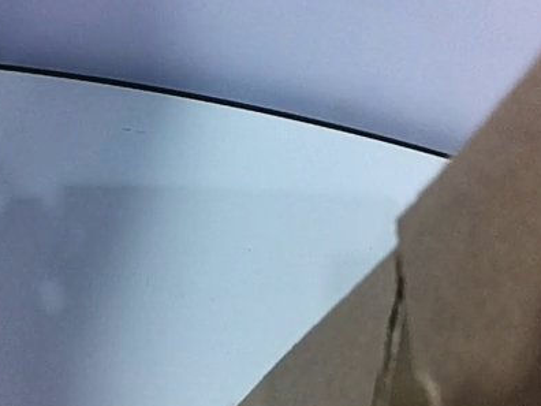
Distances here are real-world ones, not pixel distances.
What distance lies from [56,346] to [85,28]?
0.355m

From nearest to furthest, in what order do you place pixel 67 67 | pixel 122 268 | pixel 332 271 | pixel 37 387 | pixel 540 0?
pixel 37 387 < pixel 122 268 < pixel 332 271 < pixel 540 0 < pixel 67 67

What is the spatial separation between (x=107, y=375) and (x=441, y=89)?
0.438m

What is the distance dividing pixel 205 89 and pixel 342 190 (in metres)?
0.200

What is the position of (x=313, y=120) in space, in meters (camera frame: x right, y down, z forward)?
(0.049, -0.094, 0.530)

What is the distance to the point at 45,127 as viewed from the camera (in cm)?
40.0

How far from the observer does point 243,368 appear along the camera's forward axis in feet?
0.922

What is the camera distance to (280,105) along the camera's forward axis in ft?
1.712

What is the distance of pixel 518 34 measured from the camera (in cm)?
43.5

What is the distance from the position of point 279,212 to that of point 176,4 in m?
0.242

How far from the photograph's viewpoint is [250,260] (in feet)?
1.132

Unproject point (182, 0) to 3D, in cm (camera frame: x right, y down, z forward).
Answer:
(-8.9, -20.7, 44.4)

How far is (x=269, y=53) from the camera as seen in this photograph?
0.480 meters

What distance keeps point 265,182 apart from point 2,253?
226mm

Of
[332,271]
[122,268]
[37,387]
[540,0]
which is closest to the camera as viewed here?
[37,387]

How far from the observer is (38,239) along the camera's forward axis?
1.028 feet

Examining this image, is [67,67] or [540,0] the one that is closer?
[540,0]

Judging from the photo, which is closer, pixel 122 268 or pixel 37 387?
pixel 37 387

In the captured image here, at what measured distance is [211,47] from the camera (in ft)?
1.571

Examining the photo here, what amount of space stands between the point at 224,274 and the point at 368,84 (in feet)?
0.926

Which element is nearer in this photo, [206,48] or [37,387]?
[37,387]

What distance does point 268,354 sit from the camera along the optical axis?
292mm

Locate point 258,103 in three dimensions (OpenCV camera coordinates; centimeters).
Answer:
(-1.3, -11.2, 52.2)
